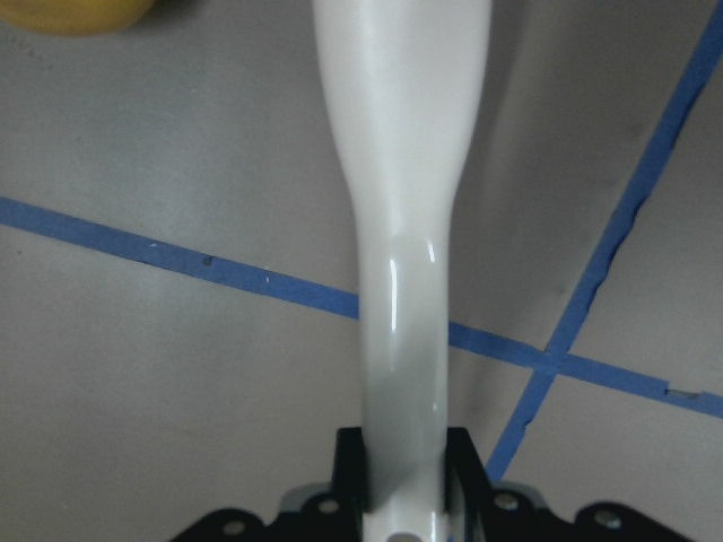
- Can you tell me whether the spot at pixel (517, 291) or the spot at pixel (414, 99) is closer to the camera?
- The spot at pixel (414, 99).
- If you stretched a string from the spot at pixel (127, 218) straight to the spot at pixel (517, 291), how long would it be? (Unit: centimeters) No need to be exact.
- Approx. 14cm.
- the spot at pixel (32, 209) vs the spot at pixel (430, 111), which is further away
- The spot at pixel (32, 209).
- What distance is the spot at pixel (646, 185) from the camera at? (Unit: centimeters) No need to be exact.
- Approx. 19cm.
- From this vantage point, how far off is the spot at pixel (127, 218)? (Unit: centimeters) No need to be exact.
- Approx. 18cm.
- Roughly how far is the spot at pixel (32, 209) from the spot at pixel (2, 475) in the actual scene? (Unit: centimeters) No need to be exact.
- Approx. 12cm.
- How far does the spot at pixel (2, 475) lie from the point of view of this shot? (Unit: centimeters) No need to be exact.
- Approx. 21cm.
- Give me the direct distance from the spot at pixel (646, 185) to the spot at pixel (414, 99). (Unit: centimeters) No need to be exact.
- Approx. 12cm.
